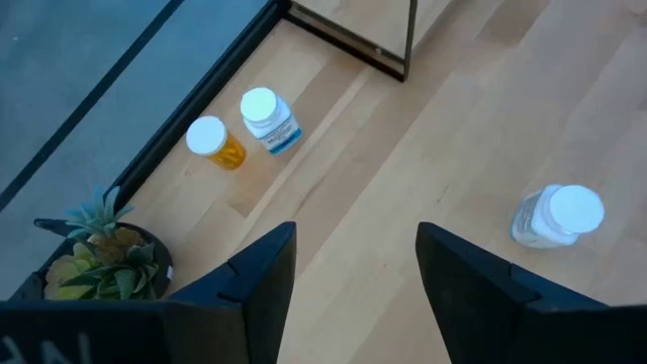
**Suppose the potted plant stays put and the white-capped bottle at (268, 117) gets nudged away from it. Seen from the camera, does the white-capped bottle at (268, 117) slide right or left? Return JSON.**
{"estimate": "right"}

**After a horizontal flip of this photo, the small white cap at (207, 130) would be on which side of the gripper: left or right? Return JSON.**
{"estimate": "right"}

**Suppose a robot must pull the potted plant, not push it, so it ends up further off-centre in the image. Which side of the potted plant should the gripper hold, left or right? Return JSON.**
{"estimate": "left"}

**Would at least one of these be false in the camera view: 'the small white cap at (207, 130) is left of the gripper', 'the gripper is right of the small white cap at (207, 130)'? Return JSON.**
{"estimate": "no"}

